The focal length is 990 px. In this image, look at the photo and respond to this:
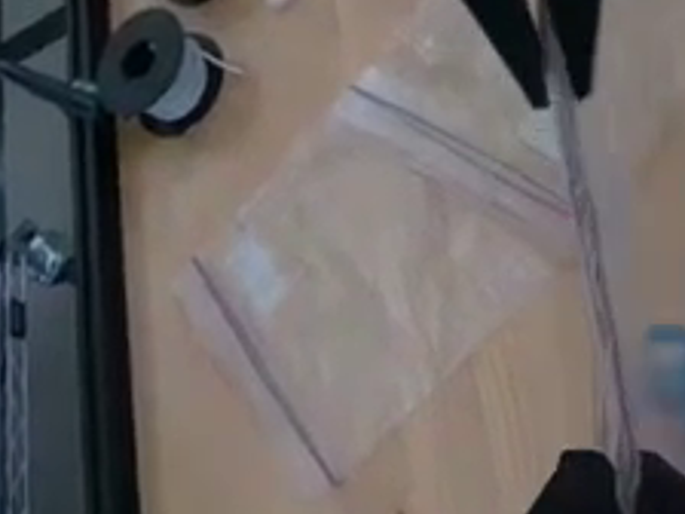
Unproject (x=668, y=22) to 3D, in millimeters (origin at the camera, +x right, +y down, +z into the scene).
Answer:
(155, -112, 458)

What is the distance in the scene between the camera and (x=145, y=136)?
25.66 inches

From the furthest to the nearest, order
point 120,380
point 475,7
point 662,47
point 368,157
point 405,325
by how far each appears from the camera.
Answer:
point 120,380 → point 368,157 → point 405,325 → point 662,47 → point 475,7

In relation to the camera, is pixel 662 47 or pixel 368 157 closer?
pixel 662 47

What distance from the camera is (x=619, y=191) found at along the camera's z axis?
1.472ft

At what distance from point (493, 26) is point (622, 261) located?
26.8cm

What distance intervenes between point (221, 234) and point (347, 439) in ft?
0.506

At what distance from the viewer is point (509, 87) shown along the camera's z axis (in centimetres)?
50.2

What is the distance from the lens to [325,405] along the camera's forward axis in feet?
1.677

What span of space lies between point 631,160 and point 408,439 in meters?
0.170

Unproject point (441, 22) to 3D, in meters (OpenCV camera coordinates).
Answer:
(0.055, -0.125, 0.540)

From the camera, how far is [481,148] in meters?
0.501

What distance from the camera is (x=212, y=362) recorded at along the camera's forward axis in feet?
1.851

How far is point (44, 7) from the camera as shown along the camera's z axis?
6.895 feet

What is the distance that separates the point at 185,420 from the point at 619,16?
31.4 centimetres

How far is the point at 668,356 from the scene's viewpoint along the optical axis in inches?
16.16

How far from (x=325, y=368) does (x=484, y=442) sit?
0.102m

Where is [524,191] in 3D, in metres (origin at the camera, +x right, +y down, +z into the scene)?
(0.089, -0.032, 0.479)

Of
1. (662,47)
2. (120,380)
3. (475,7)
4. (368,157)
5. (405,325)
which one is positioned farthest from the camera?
(120,380)

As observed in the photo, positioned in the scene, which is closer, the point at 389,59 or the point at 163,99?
the point at 389,59

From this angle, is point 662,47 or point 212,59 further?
point 212,59

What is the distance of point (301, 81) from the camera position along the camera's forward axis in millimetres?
588

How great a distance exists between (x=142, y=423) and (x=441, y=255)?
0.204 m
